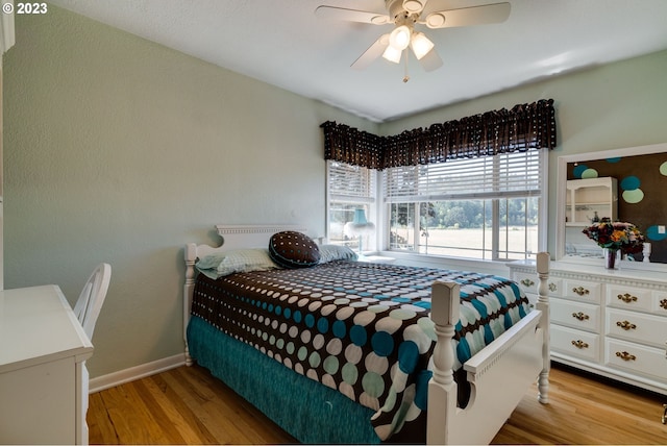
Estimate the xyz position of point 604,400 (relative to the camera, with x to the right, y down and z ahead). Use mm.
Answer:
(1764, 1155, 2037)

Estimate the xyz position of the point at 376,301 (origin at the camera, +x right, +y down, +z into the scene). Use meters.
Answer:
(0.20, 0.37, 1.47)

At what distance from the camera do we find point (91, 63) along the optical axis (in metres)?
2.07

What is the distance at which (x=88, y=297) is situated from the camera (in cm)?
141

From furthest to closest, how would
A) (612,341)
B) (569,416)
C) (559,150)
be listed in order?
(559,150) → (612,341) → (569,416)

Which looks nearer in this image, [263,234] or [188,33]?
[188,33]

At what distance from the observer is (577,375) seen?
93.7 inches

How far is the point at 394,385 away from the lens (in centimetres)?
111

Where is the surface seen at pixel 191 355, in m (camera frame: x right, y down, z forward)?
(-1.11, 1.04, 2.46)

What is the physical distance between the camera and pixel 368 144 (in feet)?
12.8

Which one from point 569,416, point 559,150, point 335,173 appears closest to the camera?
point 569,416

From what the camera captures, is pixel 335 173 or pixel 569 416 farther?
pixel 335 173

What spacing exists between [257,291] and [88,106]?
1.66 metres

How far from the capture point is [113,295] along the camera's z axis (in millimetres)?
2160

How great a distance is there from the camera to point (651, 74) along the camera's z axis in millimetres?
2389

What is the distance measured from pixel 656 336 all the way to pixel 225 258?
2939mm

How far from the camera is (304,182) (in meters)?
3.32

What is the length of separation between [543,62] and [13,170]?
3746 mm

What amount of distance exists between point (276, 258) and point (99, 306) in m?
1.39

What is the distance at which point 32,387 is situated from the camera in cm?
79

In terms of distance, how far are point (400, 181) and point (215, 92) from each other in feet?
7.80

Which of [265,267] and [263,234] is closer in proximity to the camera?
[265,267]

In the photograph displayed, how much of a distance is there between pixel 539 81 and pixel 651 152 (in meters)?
1.05
